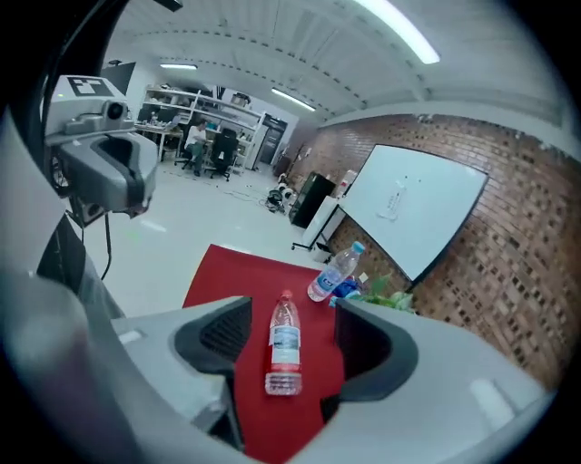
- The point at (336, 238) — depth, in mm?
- Looks like 2064 mm.
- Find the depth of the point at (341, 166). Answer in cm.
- I'd say 240.0 cm.
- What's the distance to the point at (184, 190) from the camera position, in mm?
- Approximately 2065 mm.
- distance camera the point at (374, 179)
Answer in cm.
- Roughly 125.6 cm from the viewpoint.
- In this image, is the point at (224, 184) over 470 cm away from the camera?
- no
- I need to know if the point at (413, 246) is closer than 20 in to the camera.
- no
